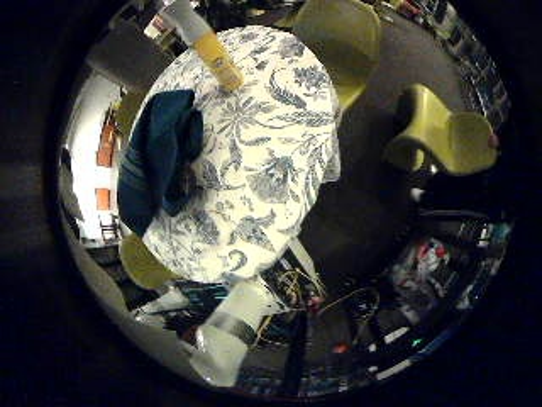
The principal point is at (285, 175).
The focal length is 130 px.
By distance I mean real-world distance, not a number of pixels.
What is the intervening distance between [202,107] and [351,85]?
2.151 feet

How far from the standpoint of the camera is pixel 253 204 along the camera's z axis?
221mm

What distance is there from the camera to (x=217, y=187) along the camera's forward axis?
0.236 meters

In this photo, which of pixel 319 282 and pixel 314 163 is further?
pixel 319 282

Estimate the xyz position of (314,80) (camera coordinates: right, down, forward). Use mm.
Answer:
(55, -187, 234)

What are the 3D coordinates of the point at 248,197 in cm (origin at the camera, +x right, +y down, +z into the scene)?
(-7.3, 5.1, 22.4)

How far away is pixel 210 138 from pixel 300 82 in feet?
0.749

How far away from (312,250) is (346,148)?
3.013 ft

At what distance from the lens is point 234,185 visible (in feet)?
0.756

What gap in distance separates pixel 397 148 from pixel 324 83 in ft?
2.991

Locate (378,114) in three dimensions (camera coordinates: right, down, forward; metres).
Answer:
(0.875, -0.533, 1.018)

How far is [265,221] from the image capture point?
21.5 centimetres

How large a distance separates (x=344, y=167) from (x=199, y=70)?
110.9 cm

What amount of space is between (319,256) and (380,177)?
2.859 feet

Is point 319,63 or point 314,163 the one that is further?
point 319,63

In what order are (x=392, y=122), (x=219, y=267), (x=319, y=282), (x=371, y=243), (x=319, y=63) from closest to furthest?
1. (x=219, y=267)
2. (x=319, y=63)
3. (x=319, y=282)
4. (x=371, y=243)
5. (x=392, y=122)

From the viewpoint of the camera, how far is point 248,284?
9.36 inches

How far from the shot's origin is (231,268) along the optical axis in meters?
0.211

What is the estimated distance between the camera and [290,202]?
21.3cm

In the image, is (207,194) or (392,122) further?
(392,122)

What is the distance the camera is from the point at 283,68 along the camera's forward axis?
0.248 metres

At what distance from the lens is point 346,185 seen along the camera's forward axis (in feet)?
3.310

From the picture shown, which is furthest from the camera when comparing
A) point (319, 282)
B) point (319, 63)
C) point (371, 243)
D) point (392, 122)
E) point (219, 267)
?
point (392, 122)
